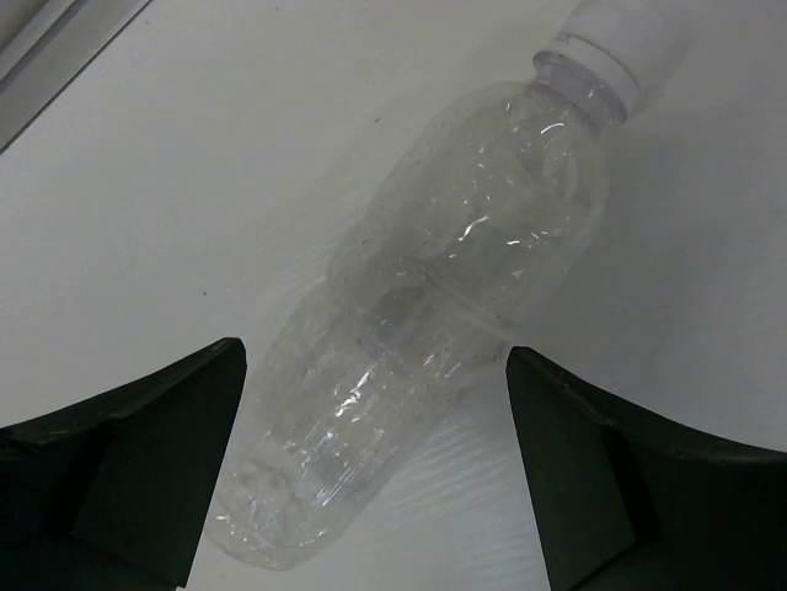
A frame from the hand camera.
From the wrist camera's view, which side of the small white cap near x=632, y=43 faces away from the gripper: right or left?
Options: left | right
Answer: right
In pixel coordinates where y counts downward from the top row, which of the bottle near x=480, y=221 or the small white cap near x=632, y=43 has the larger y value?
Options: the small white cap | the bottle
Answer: the bottle
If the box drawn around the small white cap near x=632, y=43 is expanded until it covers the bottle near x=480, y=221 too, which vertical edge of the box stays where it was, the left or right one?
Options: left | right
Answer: right
